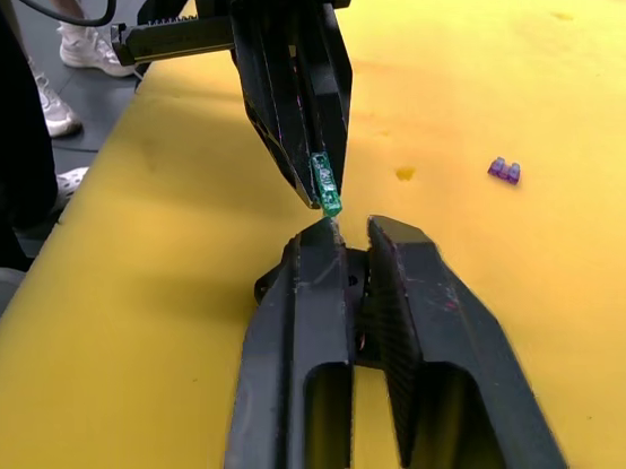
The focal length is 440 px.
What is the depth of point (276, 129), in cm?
12.9
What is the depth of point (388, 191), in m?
0.262
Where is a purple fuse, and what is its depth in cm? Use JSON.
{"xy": [503, 168], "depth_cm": 28.0}
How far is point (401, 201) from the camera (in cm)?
25.8
